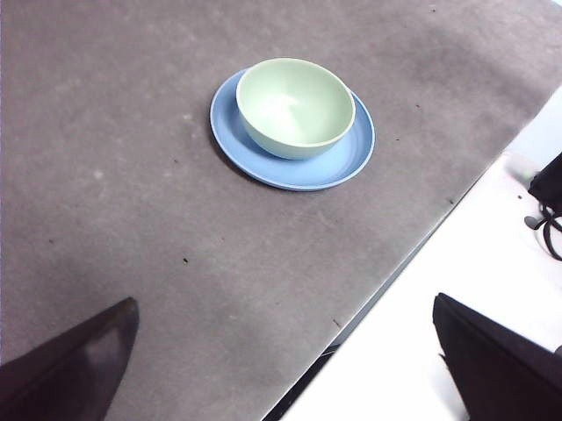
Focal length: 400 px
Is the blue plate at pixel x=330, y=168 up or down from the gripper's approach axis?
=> down
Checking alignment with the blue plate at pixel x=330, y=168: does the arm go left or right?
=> right
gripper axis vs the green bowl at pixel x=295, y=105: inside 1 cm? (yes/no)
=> No.
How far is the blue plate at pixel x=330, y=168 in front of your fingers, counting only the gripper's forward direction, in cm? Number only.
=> 35.7
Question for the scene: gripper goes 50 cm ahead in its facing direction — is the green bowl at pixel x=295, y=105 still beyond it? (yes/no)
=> No.
